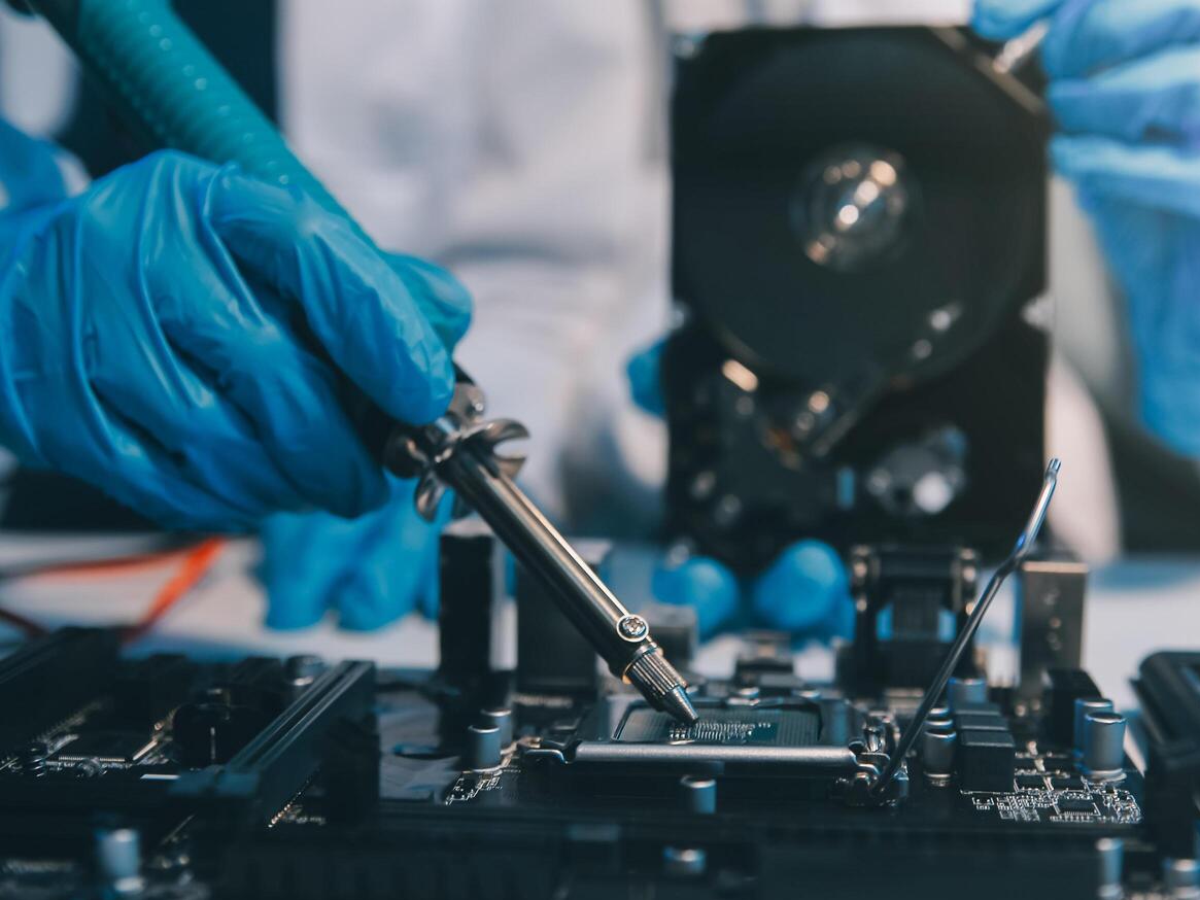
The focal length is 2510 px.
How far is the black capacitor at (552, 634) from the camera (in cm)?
54.5
